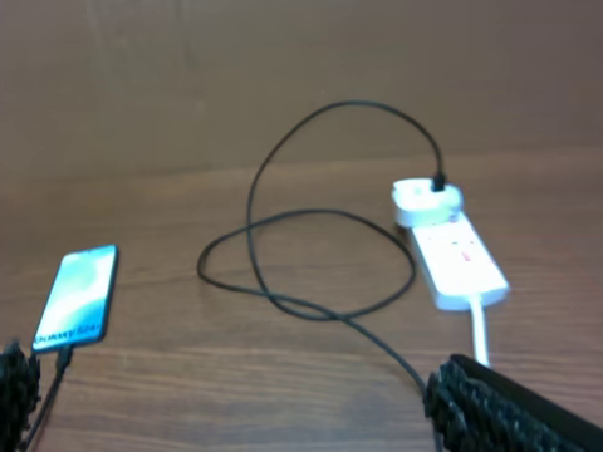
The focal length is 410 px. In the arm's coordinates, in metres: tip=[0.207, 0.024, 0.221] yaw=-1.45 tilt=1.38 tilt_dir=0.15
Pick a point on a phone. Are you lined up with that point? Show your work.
Phone: at (73, 325)
Spot straight below the gripper: below the picture
Gap right in the picture ≈ -0.214 m
Gap up in the picture ≈ 0.228 m
Picture right, in the arm's axes = (cos(yaw), sin(yaw)) = (cos(-1.45), sin(-1.45)) = (0.121, -0.993)
Picture up, in the arm's axes = (-sin(yaw), cos(yaw)) = (0.993, 0.121)
Move = gap right · picture right + gap up · picture up = -0.214 · (0.121, -0.993) + 0.228 · (0.993, 0.121) = (0.201, 0.240) m
Goal = tip + move = (0.207, 0.024) + (0.201, 0.240) = (0.408, 0.264) m
Distance to move = √(0.201² + 0.240²) = 0.313 m
Lined up (within 0.02 m)? 0.313 ≥ 0.02, so no
